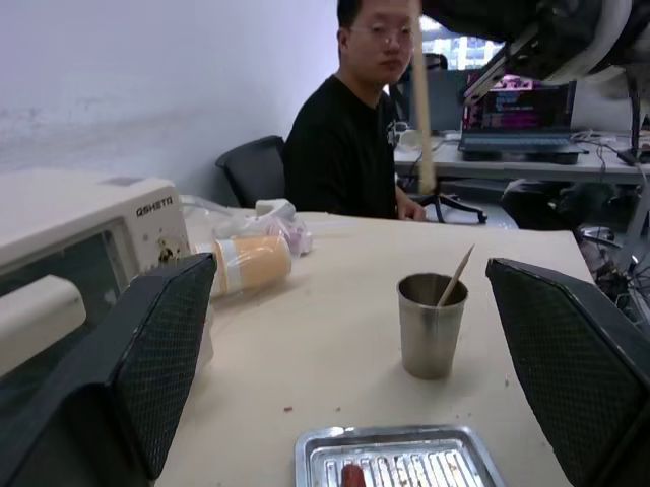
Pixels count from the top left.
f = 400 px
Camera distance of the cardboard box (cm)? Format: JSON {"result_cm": null}
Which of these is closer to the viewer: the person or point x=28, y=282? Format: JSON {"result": "point x=28, y=282"}
